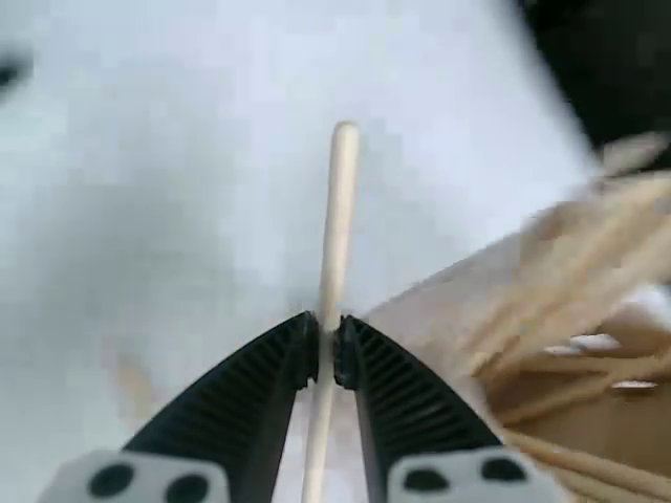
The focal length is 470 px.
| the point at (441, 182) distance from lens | 14 in |
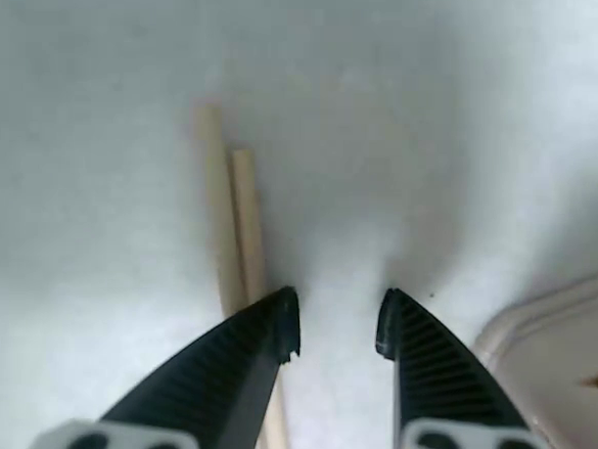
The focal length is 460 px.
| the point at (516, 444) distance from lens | 3 in |
